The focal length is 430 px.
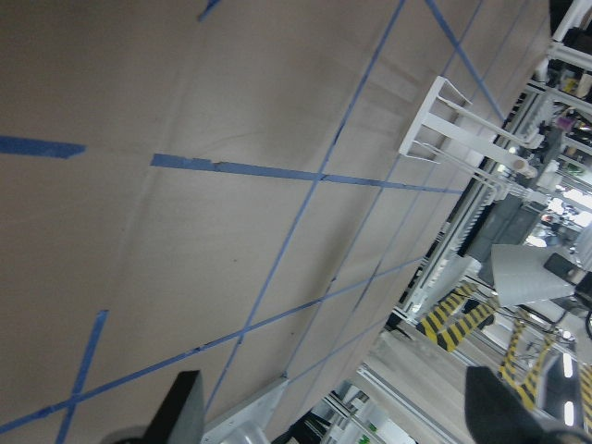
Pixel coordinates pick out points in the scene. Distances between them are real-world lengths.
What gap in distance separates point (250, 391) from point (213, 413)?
3.75 inches

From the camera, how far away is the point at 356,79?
0.47 metres

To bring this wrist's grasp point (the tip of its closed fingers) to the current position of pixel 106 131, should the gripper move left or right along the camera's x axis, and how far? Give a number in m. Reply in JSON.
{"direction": "left", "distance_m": 0.133}

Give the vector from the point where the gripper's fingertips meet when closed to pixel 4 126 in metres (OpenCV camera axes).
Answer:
(-0.166, -0.108, 0.062)

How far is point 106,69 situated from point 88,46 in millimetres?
17

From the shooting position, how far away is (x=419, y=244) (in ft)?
4.13

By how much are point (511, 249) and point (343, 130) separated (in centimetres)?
26.7

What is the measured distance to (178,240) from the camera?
384 millimetres

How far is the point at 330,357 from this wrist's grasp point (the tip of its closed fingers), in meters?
1.03

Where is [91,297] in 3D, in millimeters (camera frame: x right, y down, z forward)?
(-163, 58, 338)

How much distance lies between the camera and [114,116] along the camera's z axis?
26.9cm

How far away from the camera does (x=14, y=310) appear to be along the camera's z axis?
0.29 metres

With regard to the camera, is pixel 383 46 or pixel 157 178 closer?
pixel 157 178

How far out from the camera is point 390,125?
0.62 meters

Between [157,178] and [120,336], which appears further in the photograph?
[120,336]

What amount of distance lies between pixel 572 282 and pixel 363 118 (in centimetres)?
30.8

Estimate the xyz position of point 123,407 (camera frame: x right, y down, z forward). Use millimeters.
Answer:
(-189, 198, 462)

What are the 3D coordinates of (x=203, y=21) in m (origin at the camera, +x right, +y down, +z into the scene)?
(-0.063, -0.133, 0.282)

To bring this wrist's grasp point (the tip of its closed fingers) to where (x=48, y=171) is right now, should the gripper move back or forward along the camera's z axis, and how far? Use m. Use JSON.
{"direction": "forward", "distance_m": 0.094}

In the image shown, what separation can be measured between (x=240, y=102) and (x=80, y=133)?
134 mm

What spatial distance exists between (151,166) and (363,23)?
0.851 feet

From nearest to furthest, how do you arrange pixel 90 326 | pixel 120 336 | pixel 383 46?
pixel 90 326, pixel 120 336, pixel 383 46

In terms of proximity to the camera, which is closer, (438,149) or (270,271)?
(270,271)

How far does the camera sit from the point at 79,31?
22.6 centimetres

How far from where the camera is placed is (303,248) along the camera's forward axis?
0.61m

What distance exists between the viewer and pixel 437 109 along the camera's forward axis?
742 mm

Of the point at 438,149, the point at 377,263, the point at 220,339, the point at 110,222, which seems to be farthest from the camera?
the point at 377,263
